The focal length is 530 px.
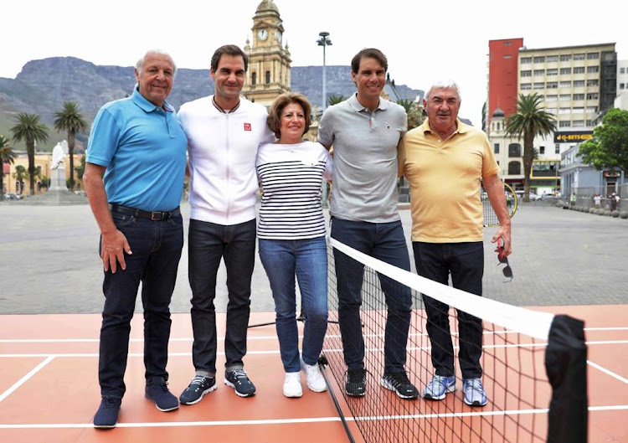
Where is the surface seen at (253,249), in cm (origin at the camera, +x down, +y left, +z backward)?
(21, 44, -387)

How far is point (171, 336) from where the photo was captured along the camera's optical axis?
5660 millimetres

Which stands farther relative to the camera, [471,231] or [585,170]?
[585,170]

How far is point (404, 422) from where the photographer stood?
3.36 metres

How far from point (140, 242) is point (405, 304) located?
6.07 ft

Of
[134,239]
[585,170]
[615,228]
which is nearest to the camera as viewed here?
[134,239]

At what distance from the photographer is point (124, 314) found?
341 centimetres

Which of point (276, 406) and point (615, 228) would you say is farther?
point (615, 228)

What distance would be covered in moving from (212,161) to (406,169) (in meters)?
1.36

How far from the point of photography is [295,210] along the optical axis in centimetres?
370

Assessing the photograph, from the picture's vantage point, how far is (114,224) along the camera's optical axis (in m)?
3.30

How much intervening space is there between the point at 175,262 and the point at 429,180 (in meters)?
1.84

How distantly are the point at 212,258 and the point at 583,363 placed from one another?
2899 millimetres

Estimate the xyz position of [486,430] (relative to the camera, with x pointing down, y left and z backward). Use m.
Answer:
(1.28, -1.05, -3.25)

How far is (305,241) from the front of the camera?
3760 mm

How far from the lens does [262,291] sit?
27.3ft

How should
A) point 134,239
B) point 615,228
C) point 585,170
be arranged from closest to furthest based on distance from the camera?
point 134,239 < point 615,228 < point 585,170

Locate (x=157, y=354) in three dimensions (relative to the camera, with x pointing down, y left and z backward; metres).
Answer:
(0.94, 1.11, -3.76)

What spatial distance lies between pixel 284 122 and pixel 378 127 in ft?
2.16

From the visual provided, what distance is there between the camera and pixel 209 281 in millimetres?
3787

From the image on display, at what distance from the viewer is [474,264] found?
3662 millimetres

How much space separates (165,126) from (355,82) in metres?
1.34
